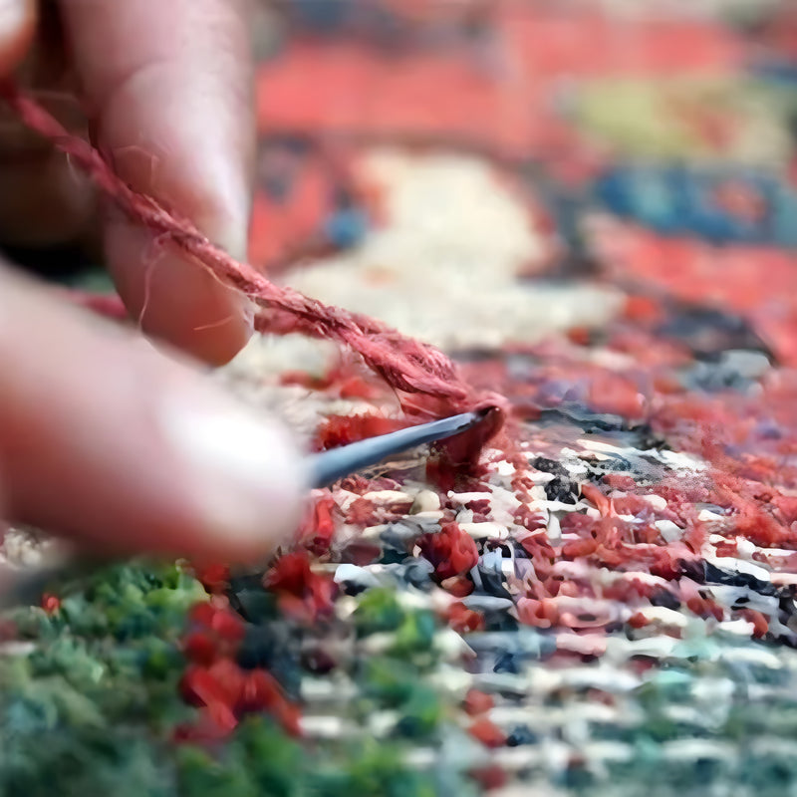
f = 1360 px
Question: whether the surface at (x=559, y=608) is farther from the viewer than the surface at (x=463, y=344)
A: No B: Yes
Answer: A: No

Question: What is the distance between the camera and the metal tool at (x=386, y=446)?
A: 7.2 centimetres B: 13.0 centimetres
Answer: B: 13.0 centimetres

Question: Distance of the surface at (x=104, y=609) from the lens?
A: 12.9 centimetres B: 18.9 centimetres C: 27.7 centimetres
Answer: A: 12.9 centimetres

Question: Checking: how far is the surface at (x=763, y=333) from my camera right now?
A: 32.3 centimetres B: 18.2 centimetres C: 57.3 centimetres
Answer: B: 18.2 centimetres

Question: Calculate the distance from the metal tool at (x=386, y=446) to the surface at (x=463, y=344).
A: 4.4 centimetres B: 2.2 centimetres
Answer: A: 4.4 centimetres

